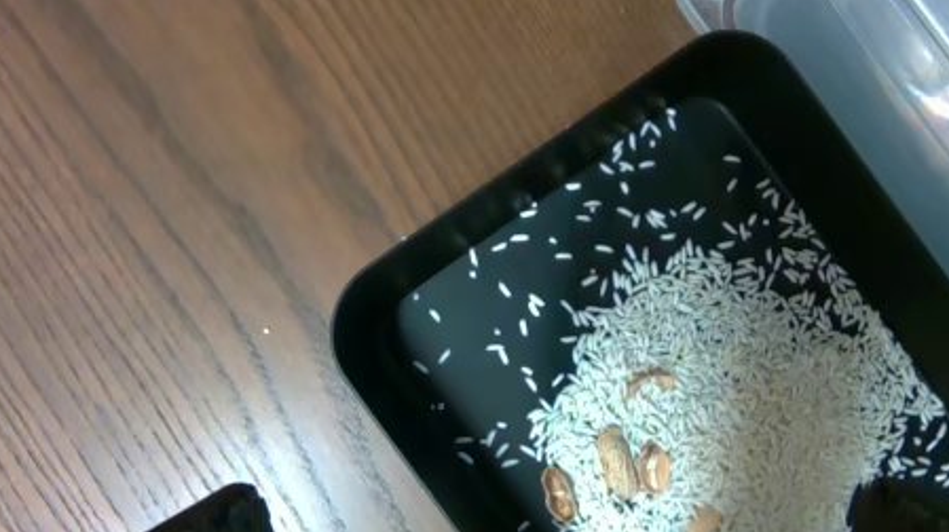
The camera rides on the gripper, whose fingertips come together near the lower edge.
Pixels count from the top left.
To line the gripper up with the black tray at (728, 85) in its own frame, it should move 6.7 cm to the right and 2.1 cm up.
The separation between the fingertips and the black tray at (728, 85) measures 21.6 cm.
